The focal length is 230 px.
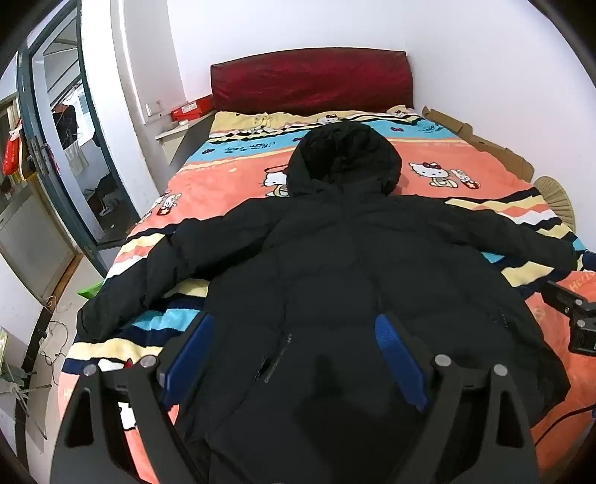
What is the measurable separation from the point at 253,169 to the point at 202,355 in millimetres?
803

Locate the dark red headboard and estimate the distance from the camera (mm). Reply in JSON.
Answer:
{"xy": [313, 82], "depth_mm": 1256}

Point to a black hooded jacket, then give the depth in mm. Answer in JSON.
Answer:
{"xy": [335, 267], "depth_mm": 379}

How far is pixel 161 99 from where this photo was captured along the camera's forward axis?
3.531ft

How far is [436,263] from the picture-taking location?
347 mm

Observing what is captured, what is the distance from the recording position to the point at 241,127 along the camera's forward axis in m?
1.301

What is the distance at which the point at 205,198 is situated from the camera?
65.6 centimetres

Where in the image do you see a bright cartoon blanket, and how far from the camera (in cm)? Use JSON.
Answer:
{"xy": [224, 185], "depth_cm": 71.6}

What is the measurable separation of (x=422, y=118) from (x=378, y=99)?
0.393 meters

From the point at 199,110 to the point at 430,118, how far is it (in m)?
1.577

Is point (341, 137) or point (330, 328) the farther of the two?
point (341, 137)

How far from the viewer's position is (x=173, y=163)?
4.253ft

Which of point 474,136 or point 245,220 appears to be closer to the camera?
point 245,220

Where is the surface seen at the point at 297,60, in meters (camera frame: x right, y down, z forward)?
(0.014, -1.297, 1.165)

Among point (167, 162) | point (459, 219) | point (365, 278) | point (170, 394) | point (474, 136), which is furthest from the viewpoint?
point (167, 162)

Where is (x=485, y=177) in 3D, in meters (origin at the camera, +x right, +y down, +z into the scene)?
(0.734, -0.284, 0.623)

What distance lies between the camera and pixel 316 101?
1344 millimetres

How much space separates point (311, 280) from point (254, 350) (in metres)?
0.142

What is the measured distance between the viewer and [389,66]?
45.65 inches

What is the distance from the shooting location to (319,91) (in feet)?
4.268
